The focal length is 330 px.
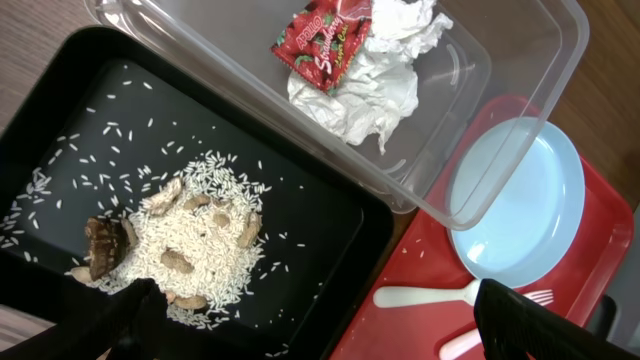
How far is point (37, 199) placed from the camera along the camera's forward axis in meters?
0.23

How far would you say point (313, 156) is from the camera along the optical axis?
0.875 ft

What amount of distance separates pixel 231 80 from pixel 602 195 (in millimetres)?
459

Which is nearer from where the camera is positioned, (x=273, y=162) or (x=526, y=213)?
(x=273, y=162)

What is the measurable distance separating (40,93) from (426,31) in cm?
28.0

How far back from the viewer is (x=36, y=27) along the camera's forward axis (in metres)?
0.22

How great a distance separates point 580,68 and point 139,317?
19.33 inches

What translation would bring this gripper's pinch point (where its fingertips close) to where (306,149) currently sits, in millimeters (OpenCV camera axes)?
(-11, -60, 173)

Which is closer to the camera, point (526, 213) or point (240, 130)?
point (240, 130)

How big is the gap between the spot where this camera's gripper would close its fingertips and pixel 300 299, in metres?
0.22

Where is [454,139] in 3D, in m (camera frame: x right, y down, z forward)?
(0.133, -0.042, 0.323)

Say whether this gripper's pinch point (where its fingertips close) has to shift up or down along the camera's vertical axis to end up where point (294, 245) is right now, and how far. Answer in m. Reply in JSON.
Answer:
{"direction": "down", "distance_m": 0.024}

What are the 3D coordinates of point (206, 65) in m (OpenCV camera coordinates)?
(-0.088, -0.089, 0.249)

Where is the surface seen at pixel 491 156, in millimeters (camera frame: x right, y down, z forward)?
(126, -18, 239)

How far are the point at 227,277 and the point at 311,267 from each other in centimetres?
7.6

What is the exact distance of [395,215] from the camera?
1.057 ft

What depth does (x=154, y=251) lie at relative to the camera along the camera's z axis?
0.26m

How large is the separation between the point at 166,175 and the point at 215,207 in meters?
0.04

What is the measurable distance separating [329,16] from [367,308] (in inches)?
10.60

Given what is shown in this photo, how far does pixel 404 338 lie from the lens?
1.122ft

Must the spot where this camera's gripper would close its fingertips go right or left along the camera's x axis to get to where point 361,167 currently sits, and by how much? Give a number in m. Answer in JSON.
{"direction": "right", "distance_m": 0.027}

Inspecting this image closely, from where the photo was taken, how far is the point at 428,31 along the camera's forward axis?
0.878 ft

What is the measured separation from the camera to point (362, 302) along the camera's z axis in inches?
12.52

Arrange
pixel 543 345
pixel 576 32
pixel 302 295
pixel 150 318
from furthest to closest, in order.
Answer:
1. pixel 302 295
2. pixel 576 32
3. pixel 150 318
4. pixel 543 345

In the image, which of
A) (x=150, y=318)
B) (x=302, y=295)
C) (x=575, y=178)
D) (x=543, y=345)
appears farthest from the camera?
(x=575, y=178)

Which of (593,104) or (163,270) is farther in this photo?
(593,104)

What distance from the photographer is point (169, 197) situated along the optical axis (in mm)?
253
